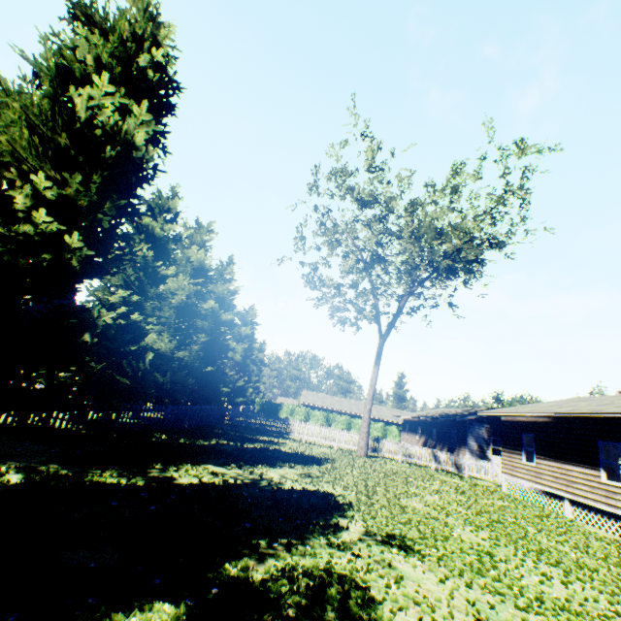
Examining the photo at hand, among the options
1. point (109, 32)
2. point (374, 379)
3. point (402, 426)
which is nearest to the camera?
point (109, 32)

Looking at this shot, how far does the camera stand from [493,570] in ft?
20.1

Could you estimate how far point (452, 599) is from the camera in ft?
15.3

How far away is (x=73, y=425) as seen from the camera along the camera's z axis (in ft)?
34.9

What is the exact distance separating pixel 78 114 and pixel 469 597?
13.2m

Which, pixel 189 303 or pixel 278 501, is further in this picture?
pixel 189 303

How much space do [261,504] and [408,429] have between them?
4114 centimetres

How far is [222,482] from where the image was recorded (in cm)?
800

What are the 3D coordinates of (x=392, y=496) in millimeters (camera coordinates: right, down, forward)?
(2870, 6503, 10867)

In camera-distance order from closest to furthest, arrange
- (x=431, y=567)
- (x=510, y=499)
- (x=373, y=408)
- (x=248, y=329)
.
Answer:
(x=431, y=567) < (x=510, y=499) < (x=248, y=329) < (x=373, y=408)

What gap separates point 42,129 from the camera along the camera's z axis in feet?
24.3

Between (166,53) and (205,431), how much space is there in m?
17.0

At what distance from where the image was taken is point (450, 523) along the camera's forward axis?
8828 mm

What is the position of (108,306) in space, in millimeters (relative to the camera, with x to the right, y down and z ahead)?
(-8063, -174, 12375)

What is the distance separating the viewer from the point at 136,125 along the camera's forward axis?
8.58m

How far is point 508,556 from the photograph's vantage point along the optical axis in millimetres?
6879

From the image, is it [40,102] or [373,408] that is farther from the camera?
[373,408]

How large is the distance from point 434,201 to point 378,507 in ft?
65.8

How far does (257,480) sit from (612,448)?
23450mm

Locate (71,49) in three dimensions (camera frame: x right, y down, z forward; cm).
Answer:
(-684, -745, 888)

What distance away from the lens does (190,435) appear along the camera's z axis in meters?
14.8

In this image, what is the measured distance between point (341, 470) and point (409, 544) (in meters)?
7.69

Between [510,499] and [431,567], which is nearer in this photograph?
[431,567]
